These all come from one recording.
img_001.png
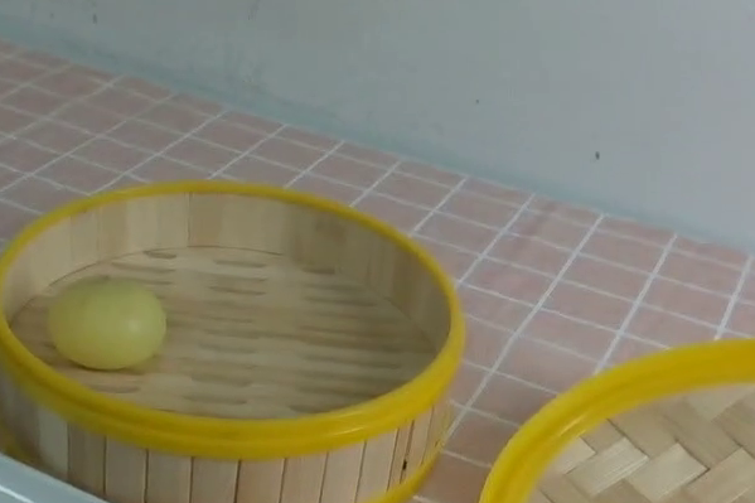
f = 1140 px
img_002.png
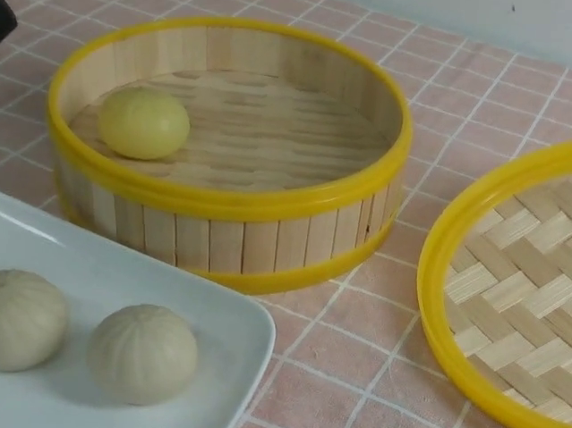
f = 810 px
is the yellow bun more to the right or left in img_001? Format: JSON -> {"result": "left"}
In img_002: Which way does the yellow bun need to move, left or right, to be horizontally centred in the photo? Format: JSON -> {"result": "right"}
